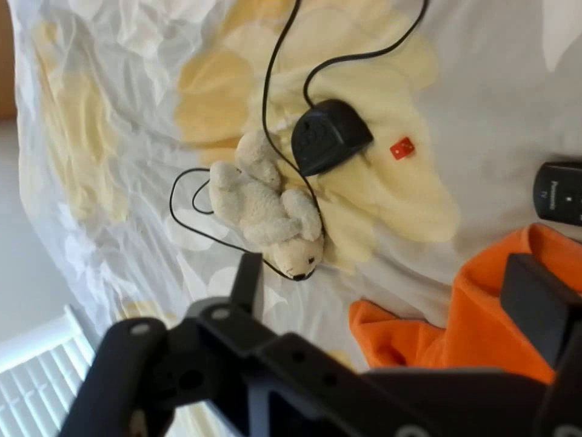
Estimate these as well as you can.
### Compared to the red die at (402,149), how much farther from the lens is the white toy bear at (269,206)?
Something like 10.3 centimetres.

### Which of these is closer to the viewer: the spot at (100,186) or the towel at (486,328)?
The towel at (486,328) sits closer.

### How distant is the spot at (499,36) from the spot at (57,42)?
~87.6 centimetres

